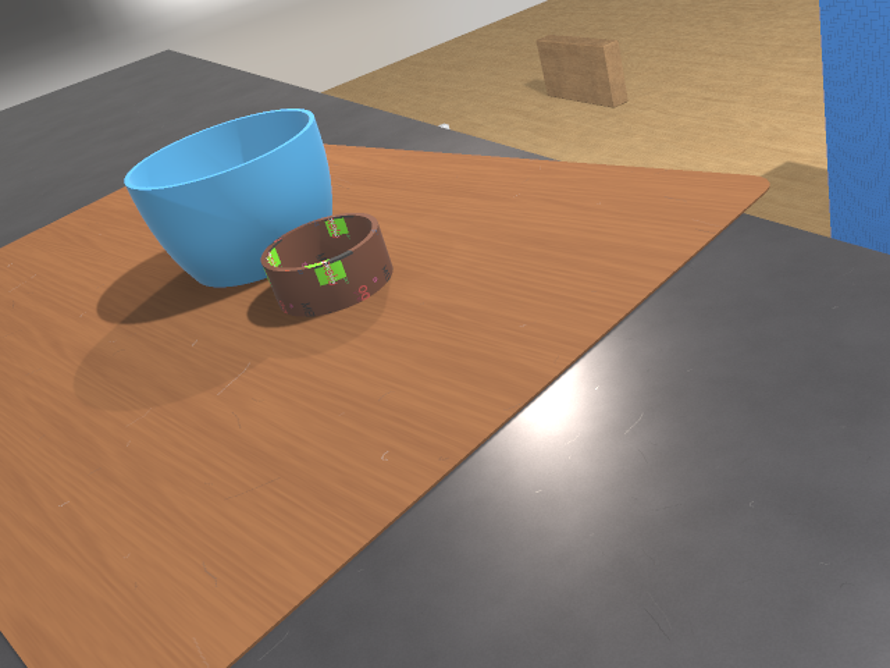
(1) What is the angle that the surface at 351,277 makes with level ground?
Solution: roughly 90°
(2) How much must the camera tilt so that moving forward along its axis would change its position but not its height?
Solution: roughly 29°
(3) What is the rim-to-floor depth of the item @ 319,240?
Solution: roughly 2.7 centimeters
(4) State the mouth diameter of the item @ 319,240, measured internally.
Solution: roughly 6.6 centimeters
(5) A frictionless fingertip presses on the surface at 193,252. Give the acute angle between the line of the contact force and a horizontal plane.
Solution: roughly 13°
